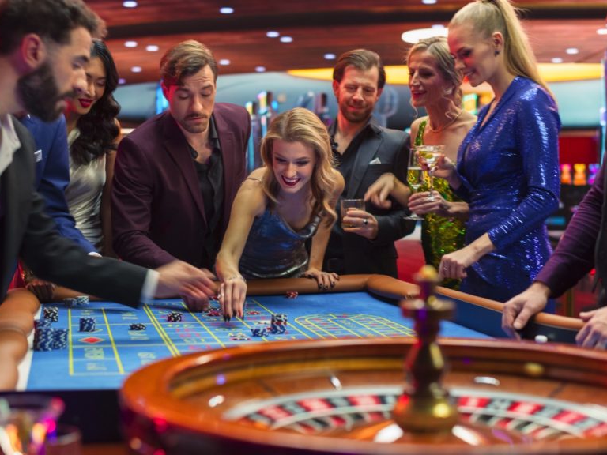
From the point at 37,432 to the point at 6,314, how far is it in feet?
4.66

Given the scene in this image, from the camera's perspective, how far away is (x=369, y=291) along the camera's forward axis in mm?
3123

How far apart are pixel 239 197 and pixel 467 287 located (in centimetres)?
92

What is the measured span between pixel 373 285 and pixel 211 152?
1.00 meters

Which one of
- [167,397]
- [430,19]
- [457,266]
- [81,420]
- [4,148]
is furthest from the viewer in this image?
[430,19]

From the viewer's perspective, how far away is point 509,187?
2738 mm

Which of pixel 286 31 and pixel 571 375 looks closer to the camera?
pixel 571 375

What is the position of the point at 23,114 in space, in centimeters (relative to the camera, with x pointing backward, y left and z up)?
(-237, 81, 32)

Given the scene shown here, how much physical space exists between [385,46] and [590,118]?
18.2 feet

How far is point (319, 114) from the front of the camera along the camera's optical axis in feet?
41.9

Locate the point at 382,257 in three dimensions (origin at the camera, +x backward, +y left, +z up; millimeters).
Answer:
(-3698, -350, -136)

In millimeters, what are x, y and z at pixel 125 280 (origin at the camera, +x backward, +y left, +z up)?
(-2158, 466, -137)

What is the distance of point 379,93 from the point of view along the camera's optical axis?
3909 mm

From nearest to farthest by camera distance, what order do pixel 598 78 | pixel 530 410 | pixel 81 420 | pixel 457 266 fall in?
pixel 530 410 → pixel 81 420 → pixel 457 266 → pixel 598 78

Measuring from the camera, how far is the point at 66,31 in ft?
6.65

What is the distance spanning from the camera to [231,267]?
9.61 feet

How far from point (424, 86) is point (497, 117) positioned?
2.21 ft

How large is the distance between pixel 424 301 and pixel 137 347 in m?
1.28

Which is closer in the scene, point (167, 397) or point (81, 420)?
point (167, 397)

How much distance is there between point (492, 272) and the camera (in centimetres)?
281

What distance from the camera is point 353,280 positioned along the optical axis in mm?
3177

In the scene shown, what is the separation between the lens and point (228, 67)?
12.8 meters

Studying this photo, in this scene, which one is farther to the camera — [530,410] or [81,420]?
[81,420]
